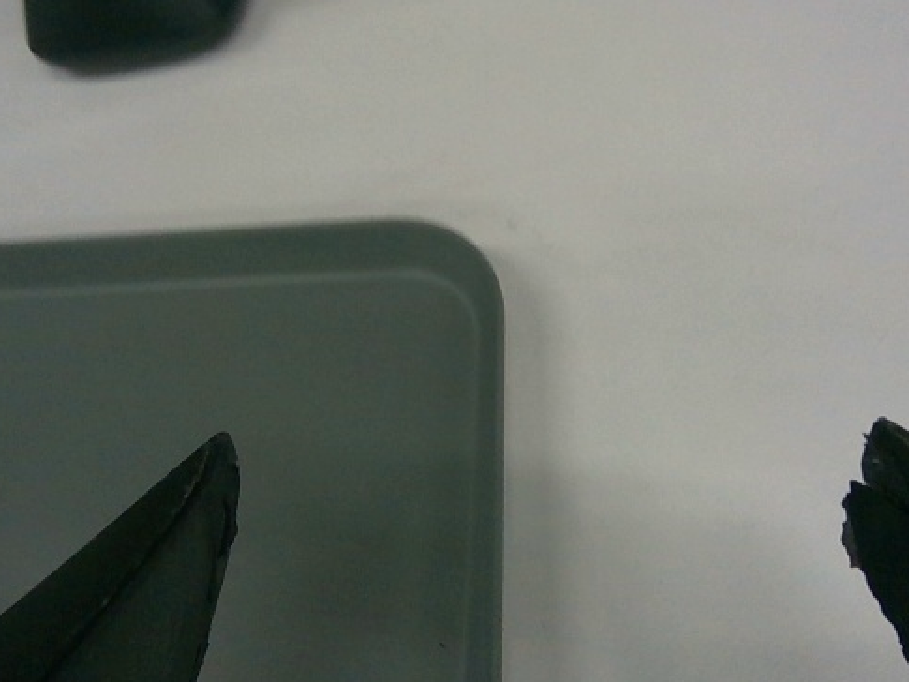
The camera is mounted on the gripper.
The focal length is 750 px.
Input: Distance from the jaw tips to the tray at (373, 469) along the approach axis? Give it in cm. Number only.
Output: 6.8
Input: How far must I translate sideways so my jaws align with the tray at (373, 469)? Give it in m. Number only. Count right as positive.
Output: -0.036
